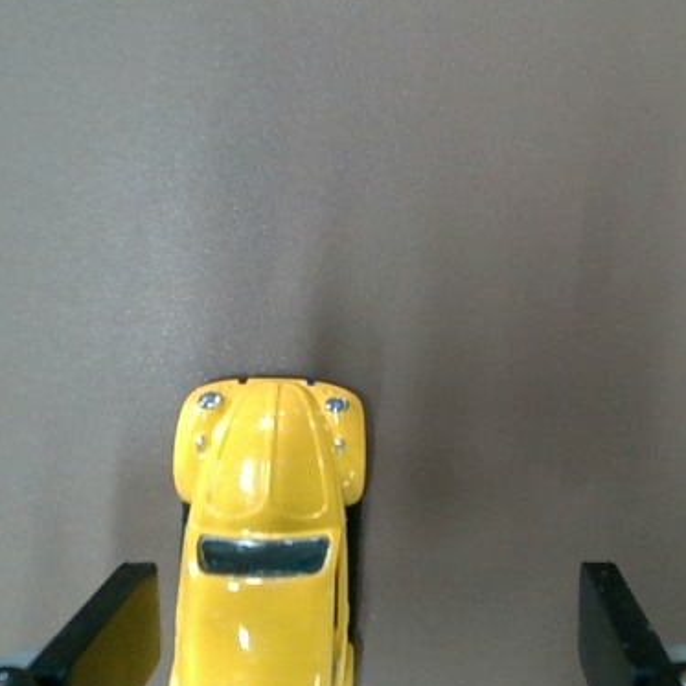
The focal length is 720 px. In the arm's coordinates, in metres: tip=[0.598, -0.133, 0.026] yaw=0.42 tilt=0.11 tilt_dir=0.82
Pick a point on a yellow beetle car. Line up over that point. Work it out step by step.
Yellow beetle car: pixel (269, 449)
Going straight down, the gripper lands at: (366, 525)
Offset right in the picture ≈ -0.023 m
Offset up in the picture ≈ 0.029 m
Picture right, in the arm's axes = (cos(yaw), sin(yaw)) = (cos(0.42), sin(0.42)) = (0.913, 0.408)
Picture up, in the arm's axes = (-sin(yaw), cos(yaw)) = (-0.408, 0.913)
Move = offset right × picture right + offset up × picture up = -0.023 × (0.913, 0.408) + 0.029 × (-0.408, 0.913) = (-0.033, 0.017) m
New position = tip + move = (0.598, -0.133) + (-0.033, 0.017) = (0.565, -0.116) m
Distance to move = √((-0.033)² + 0.017²) = 0.037 m
Lined up before moving (within 0.02 m)? 0.037 ≥ 0.02, so no
